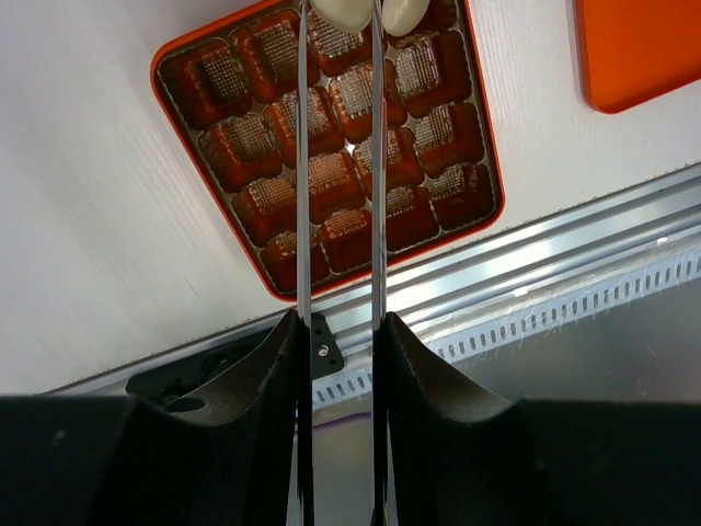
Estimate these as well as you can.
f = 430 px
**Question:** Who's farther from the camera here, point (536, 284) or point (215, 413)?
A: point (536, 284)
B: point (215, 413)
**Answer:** A

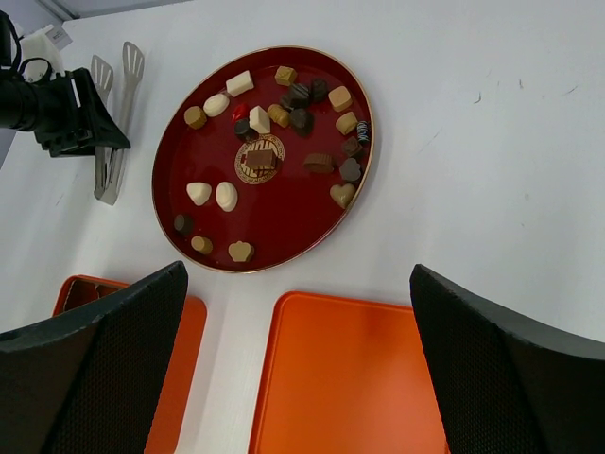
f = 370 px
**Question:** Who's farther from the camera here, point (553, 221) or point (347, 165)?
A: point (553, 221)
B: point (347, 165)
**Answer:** B

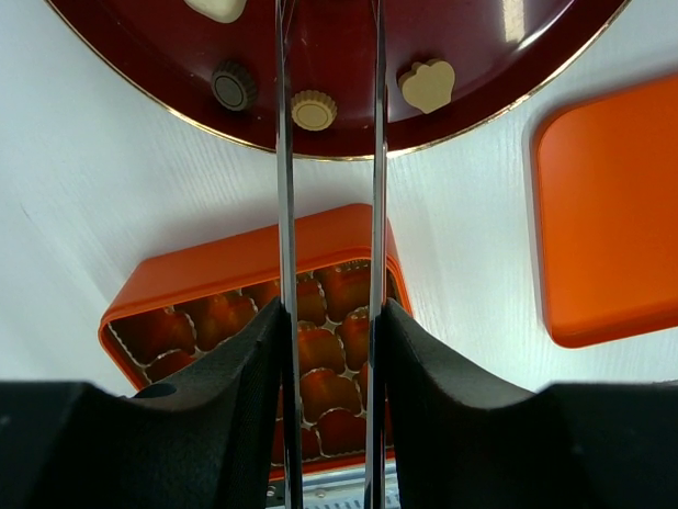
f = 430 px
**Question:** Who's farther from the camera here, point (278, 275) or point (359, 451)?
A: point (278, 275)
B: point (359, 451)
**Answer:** B

